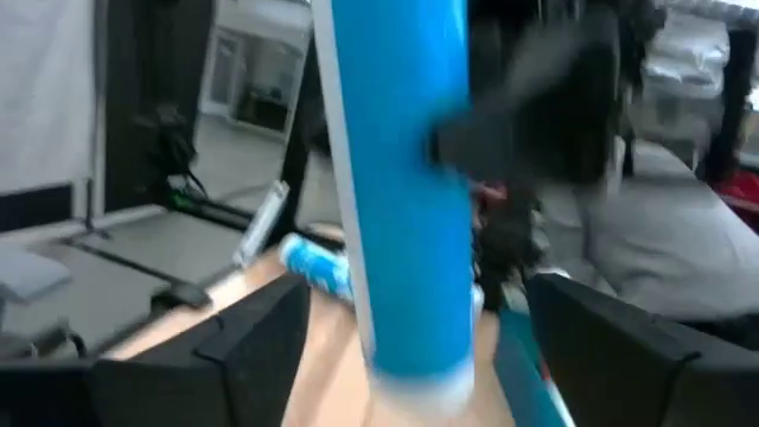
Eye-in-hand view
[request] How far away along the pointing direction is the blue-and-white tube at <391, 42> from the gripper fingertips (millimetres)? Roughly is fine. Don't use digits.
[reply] Eighteen millimetres.
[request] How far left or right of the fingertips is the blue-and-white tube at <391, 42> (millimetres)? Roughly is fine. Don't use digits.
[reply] Left eight millimetres.
